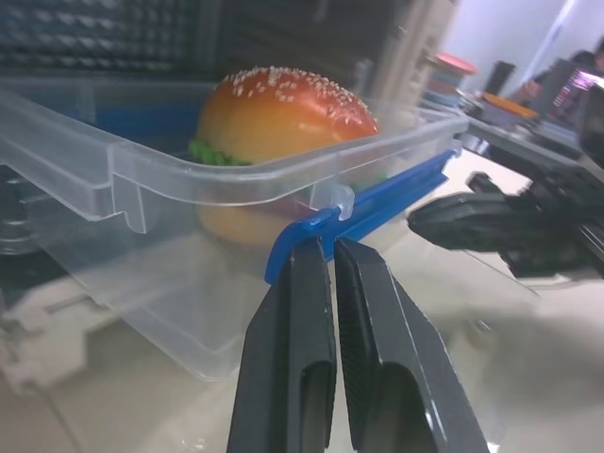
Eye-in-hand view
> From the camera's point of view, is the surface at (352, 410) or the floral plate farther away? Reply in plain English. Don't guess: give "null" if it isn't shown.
null
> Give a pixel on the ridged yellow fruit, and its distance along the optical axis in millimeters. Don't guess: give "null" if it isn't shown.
null
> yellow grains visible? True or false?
false
> Check whether the camera can see a sesame-bun hamburger. True or false?
true
